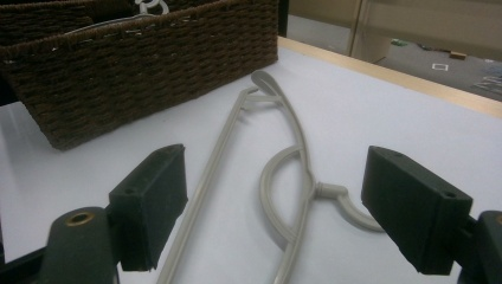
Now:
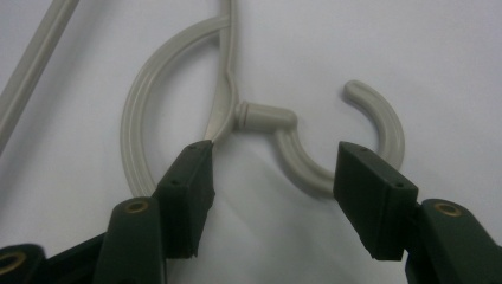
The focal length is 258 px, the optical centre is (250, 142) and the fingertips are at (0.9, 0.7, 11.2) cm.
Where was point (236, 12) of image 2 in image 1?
[305, 142]
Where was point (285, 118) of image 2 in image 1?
[342, 190]
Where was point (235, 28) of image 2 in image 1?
[307, 149]
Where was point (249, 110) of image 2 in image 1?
[323, 186]
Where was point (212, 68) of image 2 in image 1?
[296, 169]
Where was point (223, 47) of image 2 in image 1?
[303, 158]
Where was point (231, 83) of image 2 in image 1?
[311, 173]
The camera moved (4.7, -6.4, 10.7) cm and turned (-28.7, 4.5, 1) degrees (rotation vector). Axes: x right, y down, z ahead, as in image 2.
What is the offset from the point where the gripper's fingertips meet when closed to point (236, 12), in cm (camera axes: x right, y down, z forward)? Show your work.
In image 1: (305, 142)
Lens distortion: small
Without the rotation = (305, 142) rotated by (28.7, -4.5, -1) degrees = (289, 1)
Disparity in x = 289 - 236 = 53 px
Pixels from centre = 289 - 250 = 39 px
Depth = (focal length * move right - pixels from centre * move ahead) / disparity = (258 * 4.7 - 39 * 10.7) / 53 = (1212.6 - 417.3) / 53 = 795.3 / 53 = 15.0 cm
Right of the camera = (x - centre x) * depth / focal length = (236 - 250) * 15.0 / 258 = -0.8 cm
Down from the camera = (y - centre y) * depth / focal length = (12 - 142) * 15.0 / 258 = -7.6 cm
From the fingertips = (right, down, depth) - fingertips = (-0.8, -7.6, 15.0) - (0.9, 0.7, 11.2) = (-1.7, -8.3, 3.8) cm
Would the fingertips close on that exact spot? no
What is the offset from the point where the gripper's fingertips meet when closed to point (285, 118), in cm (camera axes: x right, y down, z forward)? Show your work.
In image 1: (342, 190)
Lens distortion: small
Without the rotation = (342, 190) rotated by (28.7, -4.5, -1) degrees = (322, 56)
Disparity in y = 56 - 118 = -62 px
Pixels from centre = 56 - 142 = -86 px
Depth = (focal length * move down - pixels from centre * move ahead) / disparity = (258 * (-6.4) - (-86) * 10.7) / (-62) = (-1651.2 - (-920.2)) / (-62) = -731 / (-62) = 11.8 cm
Right of the camera = (x - centre x) * depth / focal length = (285 - 250) * 11.8 / 258 = 1.6 cm
Down from the camera = (y - centre y) * depth / focal length = (118 - 142) * 11.8 / 258 = -1.1 cm
From the fingertips = (right, down, depth) - fingertips = (1.6, -1.1, 11.8) - (0.9, 0.7, 11.2) = (0.7, -1.8, 0.6) cm
Would the fingertips close on that exact spot? maybe
